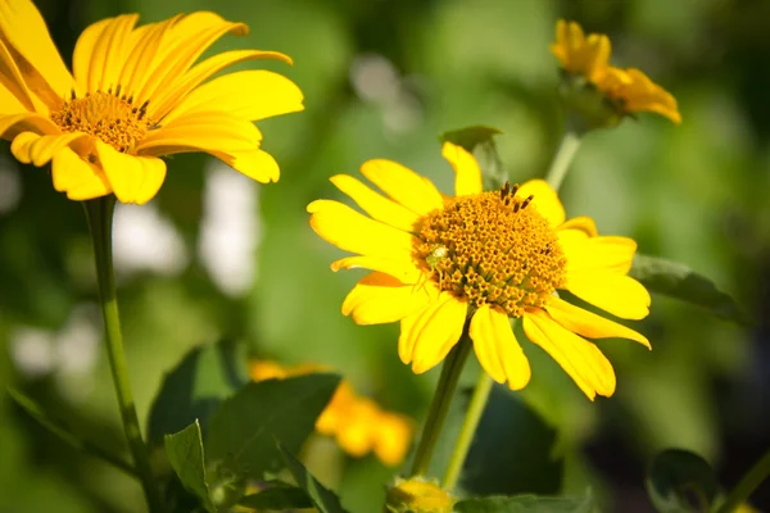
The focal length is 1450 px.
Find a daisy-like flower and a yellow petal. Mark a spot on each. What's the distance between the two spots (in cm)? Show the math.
Daisy-like flower: pixel (480, 271), depth ≈ 24.7 cm
Yellow petal: pixel (202, 76), depth ≈ 24.5 cm
Difference across the image ≈ 5.7 cm
Depth difference = 24.7 - 24.5 = 0.2 cm
Distance = sqrt(difference across the image^2 + depth difference^2) = sqrt(5.7^2 + 0.2^2) = 5.7 cm
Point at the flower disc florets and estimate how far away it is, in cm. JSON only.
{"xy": [492, 250], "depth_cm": 25.0}
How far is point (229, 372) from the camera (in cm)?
26.9
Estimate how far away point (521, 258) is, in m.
0.249
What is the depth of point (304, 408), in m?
0.249
